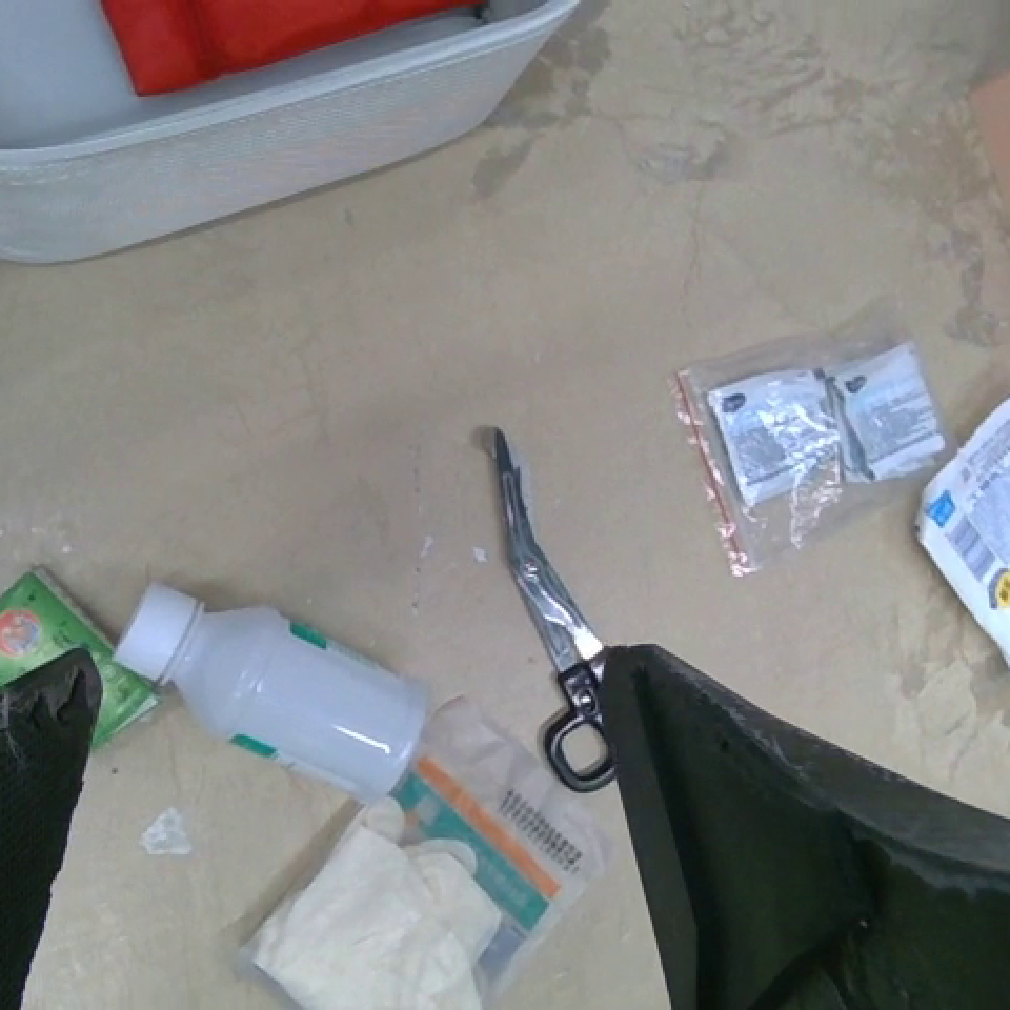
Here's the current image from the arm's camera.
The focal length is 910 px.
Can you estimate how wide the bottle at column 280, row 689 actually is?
42 mm

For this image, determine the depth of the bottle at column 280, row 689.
284 mm

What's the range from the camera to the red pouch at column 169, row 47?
297 mm

